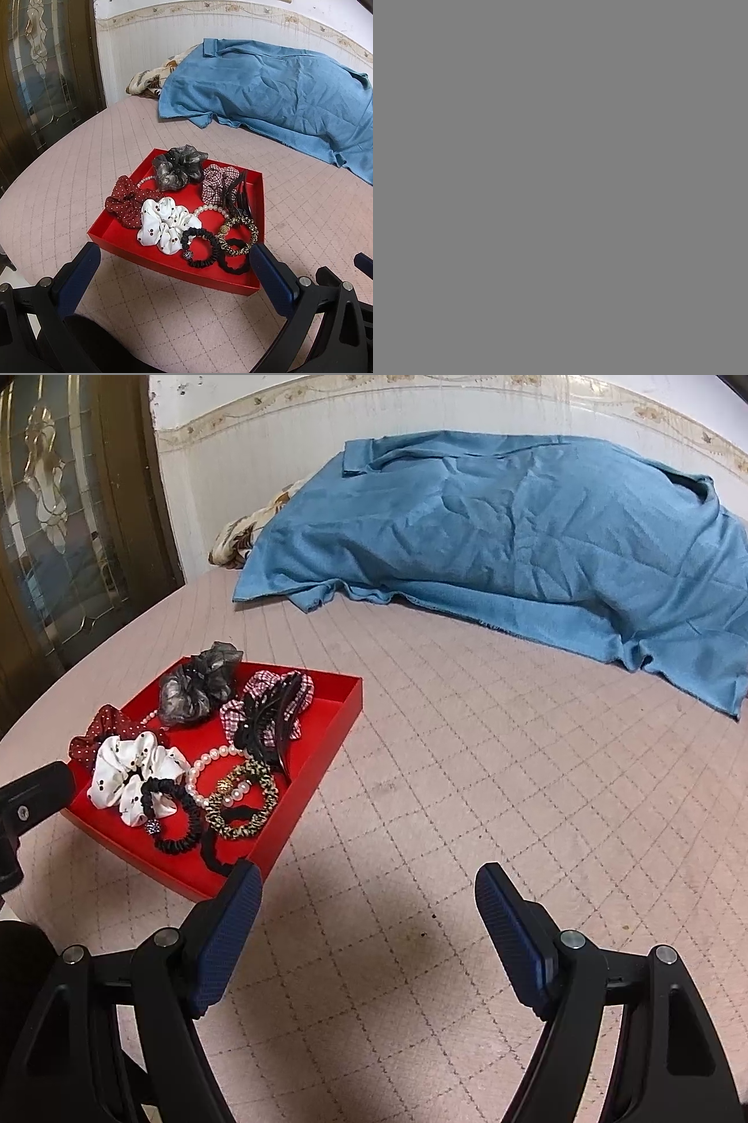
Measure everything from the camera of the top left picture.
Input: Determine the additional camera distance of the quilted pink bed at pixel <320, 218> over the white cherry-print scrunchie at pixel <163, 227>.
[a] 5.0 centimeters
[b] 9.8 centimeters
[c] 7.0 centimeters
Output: c
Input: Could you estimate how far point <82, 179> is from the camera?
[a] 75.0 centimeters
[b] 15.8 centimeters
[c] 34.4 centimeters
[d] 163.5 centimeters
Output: c
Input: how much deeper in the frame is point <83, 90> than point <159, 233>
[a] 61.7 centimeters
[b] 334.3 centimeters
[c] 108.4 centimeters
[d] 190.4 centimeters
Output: a
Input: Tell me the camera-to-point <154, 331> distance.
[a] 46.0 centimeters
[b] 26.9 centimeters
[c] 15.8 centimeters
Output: c
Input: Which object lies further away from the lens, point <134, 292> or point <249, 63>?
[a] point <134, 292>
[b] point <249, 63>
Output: b
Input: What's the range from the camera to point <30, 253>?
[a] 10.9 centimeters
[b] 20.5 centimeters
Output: b
